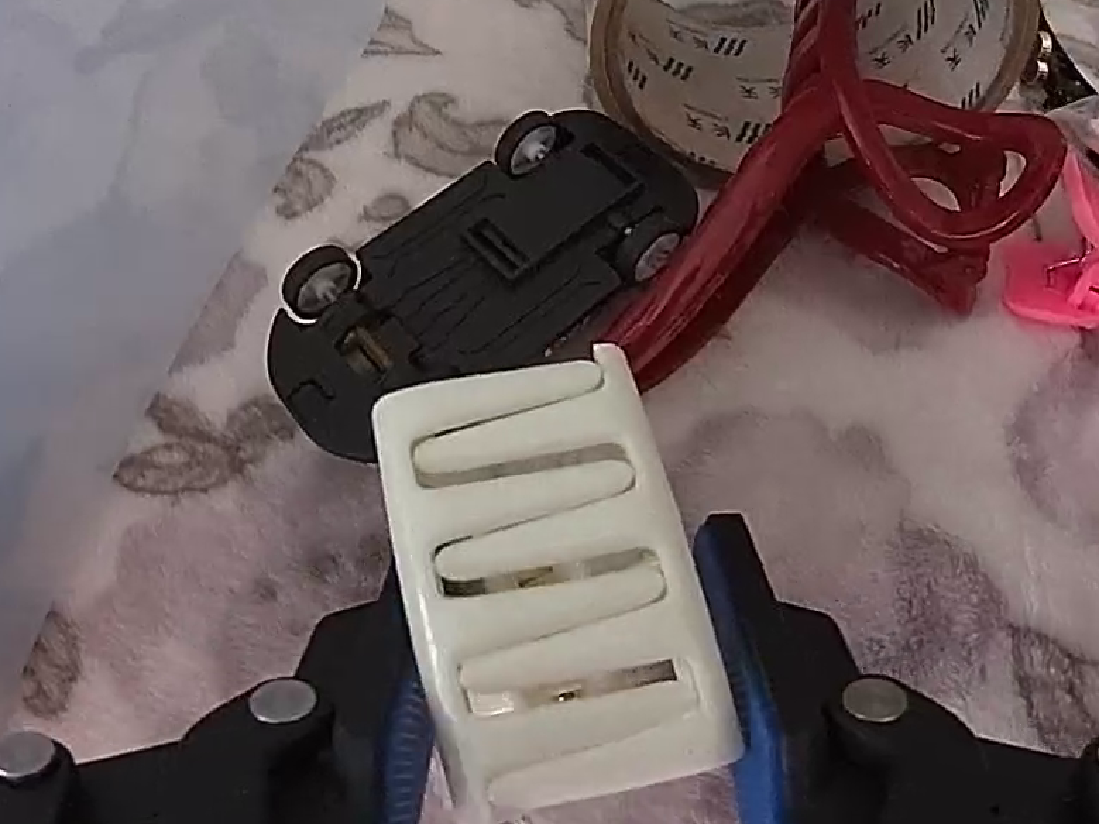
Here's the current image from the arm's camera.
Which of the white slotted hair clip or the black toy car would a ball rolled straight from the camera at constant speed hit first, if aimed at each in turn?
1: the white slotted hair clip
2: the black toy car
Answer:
1
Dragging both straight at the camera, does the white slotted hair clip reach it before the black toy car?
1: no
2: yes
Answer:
2
